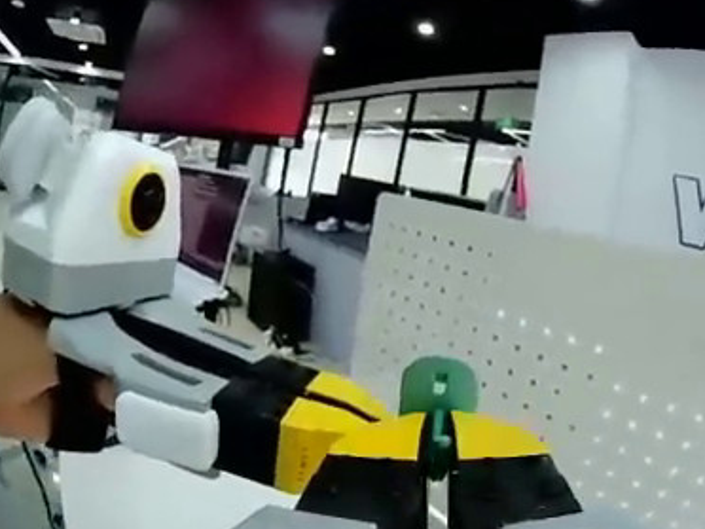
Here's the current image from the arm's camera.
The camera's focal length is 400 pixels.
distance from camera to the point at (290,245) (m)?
2.94 m
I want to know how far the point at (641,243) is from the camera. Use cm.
212 cm
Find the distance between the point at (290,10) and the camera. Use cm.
61 cm
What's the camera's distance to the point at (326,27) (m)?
0.58 m
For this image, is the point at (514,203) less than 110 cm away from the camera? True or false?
false
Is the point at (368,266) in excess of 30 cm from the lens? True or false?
true
